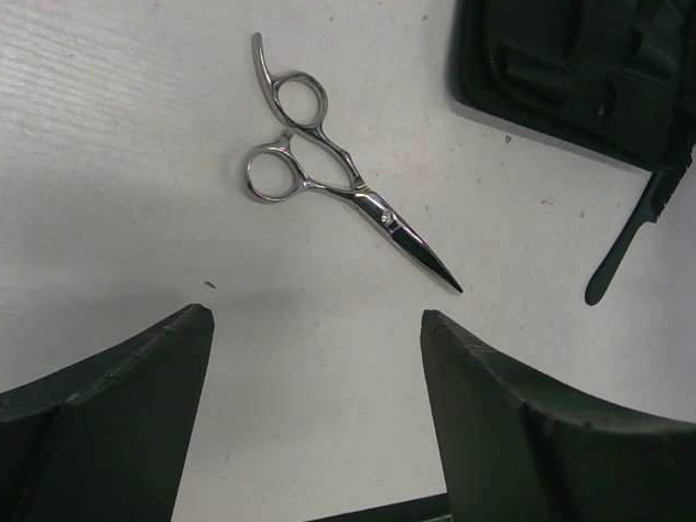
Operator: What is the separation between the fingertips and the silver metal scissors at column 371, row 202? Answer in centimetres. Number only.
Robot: 9.5
